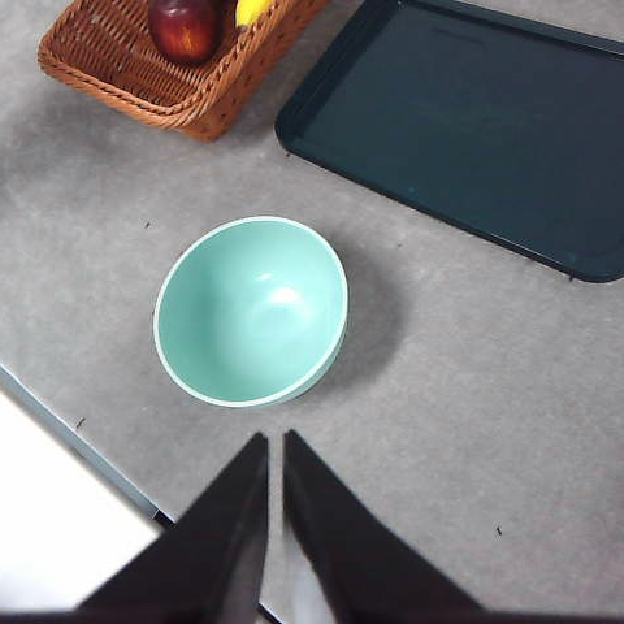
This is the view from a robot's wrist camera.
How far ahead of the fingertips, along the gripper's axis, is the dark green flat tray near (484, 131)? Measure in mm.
309 millimetres

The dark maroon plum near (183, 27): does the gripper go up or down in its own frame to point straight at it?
up

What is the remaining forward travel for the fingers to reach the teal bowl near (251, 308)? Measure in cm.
27.1 centimetres

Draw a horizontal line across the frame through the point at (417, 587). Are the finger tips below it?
no

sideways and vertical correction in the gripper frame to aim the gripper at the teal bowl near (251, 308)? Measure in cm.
1.5 centimetres to the left, then 7.2 centimetres down

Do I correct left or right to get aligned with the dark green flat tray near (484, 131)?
right

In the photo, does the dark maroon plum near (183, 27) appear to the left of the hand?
yes

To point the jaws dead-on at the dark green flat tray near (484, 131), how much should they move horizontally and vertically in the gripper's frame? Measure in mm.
142 millimetres to the right, then 41 millimetres up

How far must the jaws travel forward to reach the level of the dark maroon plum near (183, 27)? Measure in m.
0.413 metres

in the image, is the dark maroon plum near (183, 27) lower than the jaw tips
no

